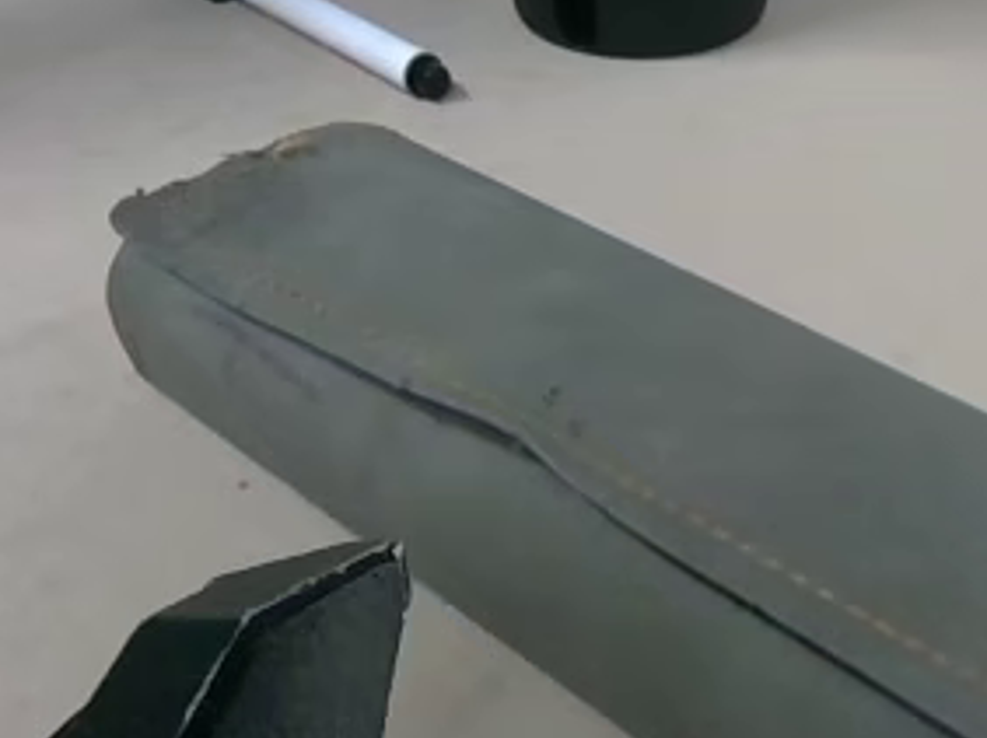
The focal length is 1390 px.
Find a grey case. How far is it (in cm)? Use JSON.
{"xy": [880, 613], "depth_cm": 13.4}
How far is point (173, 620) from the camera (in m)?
0.079
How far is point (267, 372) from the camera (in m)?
0.179
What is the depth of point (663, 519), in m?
0.144
